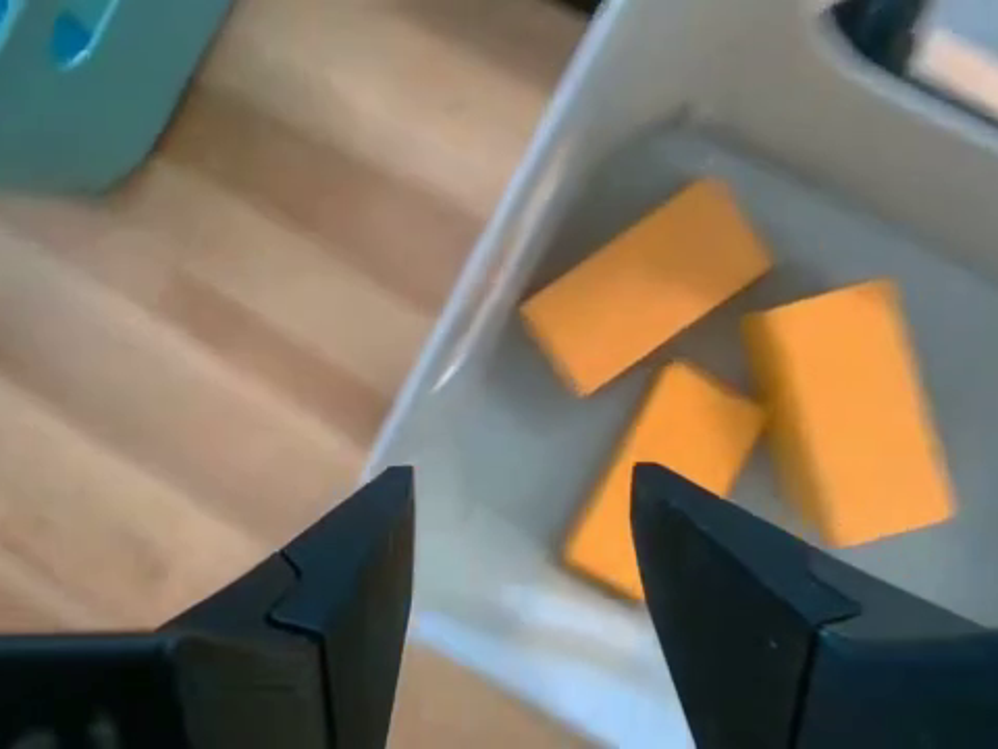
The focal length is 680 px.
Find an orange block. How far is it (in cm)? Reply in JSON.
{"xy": [857, 448], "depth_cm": 16.5}
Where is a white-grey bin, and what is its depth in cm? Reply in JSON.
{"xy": [718, 86], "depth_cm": 16.3}
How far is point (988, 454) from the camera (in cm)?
19.0
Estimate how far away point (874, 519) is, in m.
0.17
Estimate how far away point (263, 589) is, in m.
0.07
